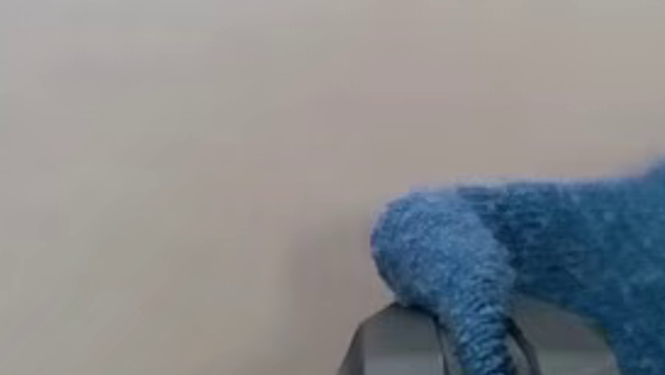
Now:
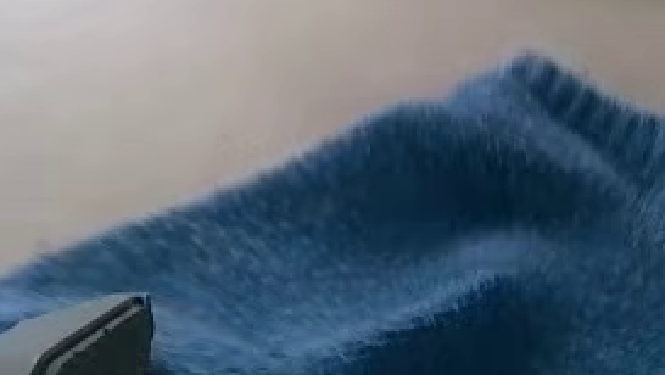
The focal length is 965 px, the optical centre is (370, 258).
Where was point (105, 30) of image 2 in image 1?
out of view
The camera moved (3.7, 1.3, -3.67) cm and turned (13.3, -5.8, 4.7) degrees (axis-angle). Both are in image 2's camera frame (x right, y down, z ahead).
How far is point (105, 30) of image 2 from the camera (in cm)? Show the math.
Same point in image 1: out of view, so can't triangulate
Estimated depth ≈ 18.4 cm
